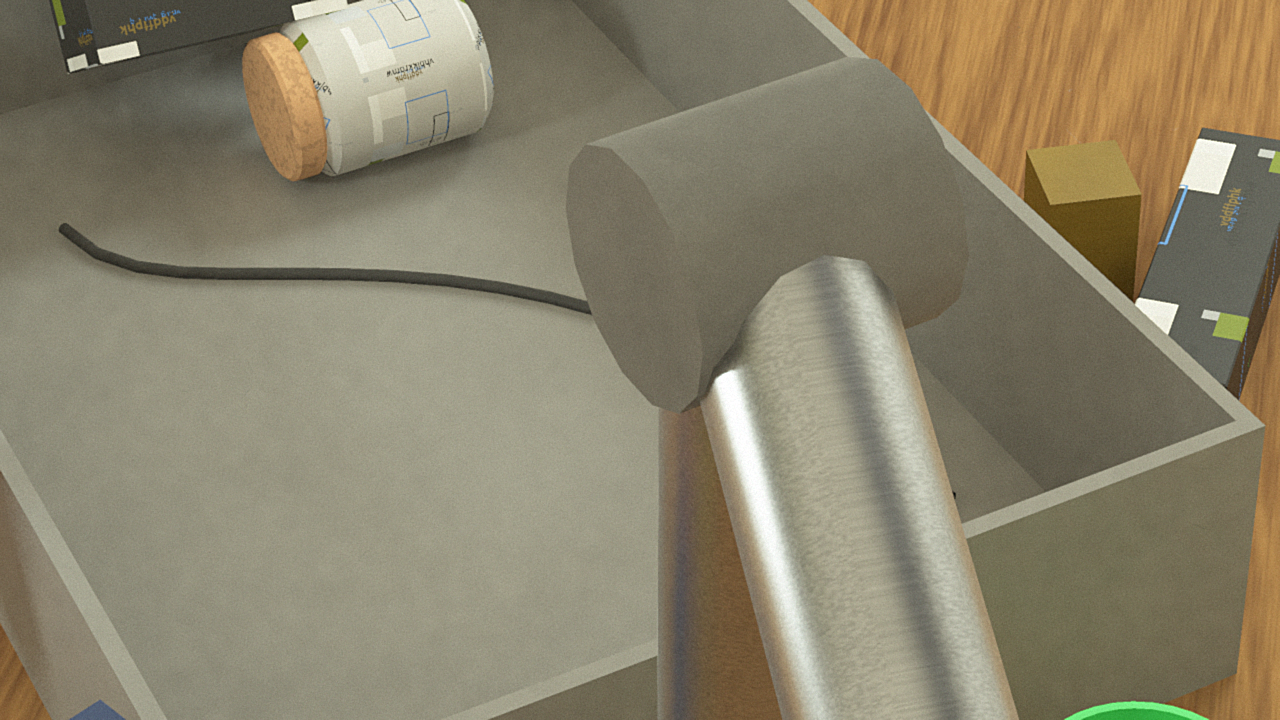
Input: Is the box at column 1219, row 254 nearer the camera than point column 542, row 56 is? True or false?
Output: true
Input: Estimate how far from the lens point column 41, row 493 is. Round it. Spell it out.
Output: one hundred thirty-one centimetres
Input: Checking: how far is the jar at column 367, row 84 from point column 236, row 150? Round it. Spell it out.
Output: nine centimetres
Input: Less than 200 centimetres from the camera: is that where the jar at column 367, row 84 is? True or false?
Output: true
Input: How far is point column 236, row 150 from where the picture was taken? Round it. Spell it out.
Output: one hundred fifty centimetres
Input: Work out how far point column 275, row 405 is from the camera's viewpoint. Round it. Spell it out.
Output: one hundred thirty-five centimetres
